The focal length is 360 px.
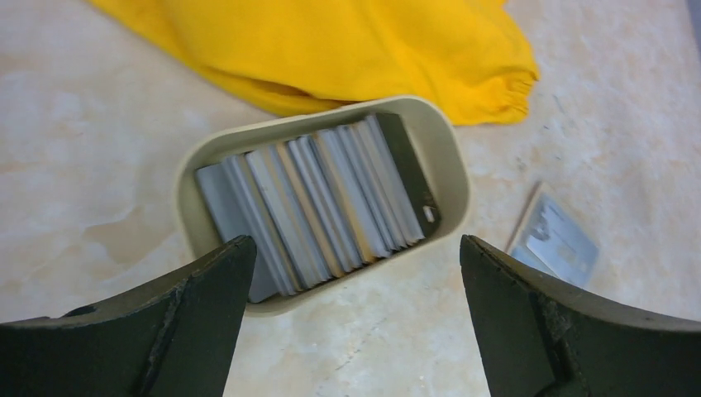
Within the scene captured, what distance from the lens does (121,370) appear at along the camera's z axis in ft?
0.217

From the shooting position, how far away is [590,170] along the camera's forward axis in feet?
1.285

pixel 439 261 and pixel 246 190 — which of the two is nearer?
pixel 246 190

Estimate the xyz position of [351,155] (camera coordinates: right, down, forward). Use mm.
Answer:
(-3, -26, 223)

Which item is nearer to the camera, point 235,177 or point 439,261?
point 235,177

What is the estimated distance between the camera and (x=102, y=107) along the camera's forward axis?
0.664 feet

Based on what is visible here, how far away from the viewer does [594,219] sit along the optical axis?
38.2 centimetres

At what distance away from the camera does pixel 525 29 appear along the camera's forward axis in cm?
37.8

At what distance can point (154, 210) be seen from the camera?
0.676ft

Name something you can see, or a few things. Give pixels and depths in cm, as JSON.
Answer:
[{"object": "beige tray", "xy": [456, 177], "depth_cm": 26.2}]

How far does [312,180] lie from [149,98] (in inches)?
4.37

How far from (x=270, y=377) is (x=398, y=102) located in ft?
0.640

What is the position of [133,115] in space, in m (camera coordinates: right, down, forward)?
(-0.131, -0.049, 0.208)

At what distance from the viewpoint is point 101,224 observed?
19.4 centimetres

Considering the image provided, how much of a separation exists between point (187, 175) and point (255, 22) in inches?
3.52

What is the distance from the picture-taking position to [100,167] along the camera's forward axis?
198 mm

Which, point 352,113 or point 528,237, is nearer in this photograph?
point 352,113

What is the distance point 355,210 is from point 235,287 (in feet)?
0.346
